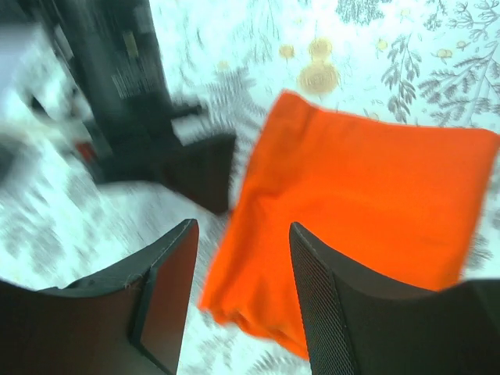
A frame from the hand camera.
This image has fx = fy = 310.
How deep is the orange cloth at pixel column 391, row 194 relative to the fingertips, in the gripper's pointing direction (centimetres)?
8.6

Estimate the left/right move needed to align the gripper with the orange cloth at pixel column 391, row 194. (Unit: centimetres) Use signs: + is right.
13.0

